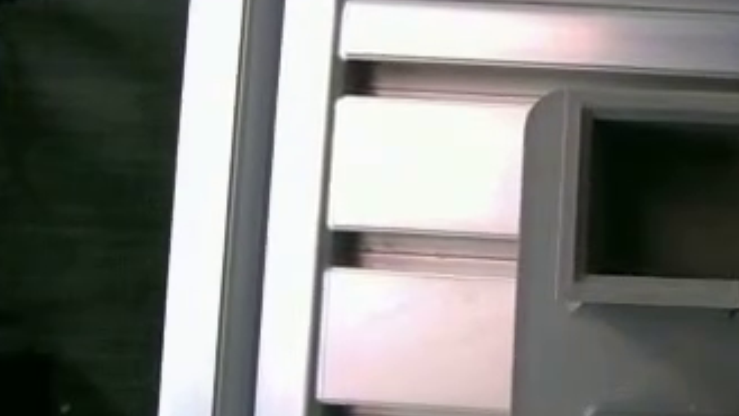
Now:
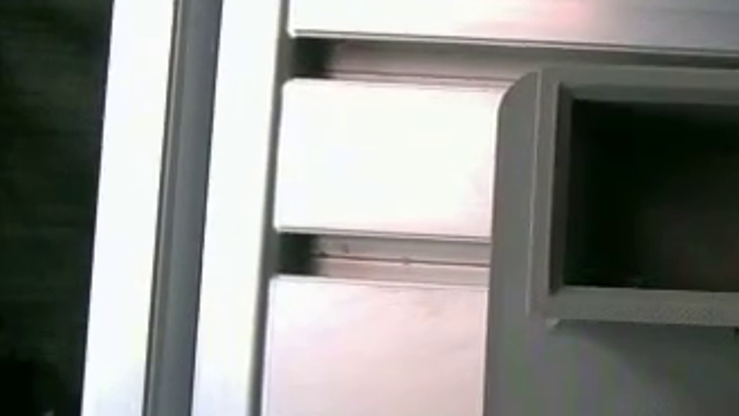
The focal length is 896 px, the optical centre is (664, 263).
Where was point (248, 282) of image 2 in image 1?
[305, 273]
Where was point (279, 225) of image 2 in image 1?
[332, 225]
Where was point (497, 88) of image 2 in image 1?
[524, 104]
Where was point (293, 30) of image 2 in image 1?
[344, 53]
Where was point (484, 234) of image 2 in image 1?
[512, 232]
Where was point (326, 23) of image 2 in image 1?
[374, 47]
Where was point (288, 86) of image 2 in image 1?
[340, 103]
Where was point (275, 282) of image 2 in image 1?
[328, 273]
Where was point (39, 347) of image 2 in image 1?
[55, 343]
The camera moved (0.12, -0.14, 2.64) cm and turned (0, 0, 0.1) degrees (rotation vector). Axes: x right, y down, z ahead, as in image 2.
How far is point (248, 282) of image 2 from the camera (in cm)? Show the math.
Same point in image 1: (305, 273)
Lens distortion: small
Corrected for the turn = (305, 273) rotated by (0, 0, -0.1) degrees = (305, 274)
Disparity in x = 305 − 248 = 57 px
Pixels from centre = 305 − 664 = -359 px
Depth = (focal length × move right − pixels from centre × move ahead) ÷ disparity = (896 × 0.12 − (-359) × 2.64) ÷ 57 = (107.52 − (-947.76)) ÷ 57 = 1055.28 ÷ 57 = 18.5 cm
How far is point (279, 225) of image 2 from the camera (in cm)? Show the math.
Same point in image 1: (332, 225)
Lens distortion: small
Corrected for the turn = (332, 225) rotated by (0, 0, -0.1) degrees = (332, 226)
Disparity in x = 332 − 279 = 53 px
Pixels from centre = 332 − 664 = -332 px
Depth = (focal length × move right − pixels from centre × move ahead) ÷ disparity = (896 × 0.12 − (-332) × 2.64) ÷ 53 = (107.52 − (-876.48)) ÷ 53 = 984 ÷ 53 = 18.6 cm
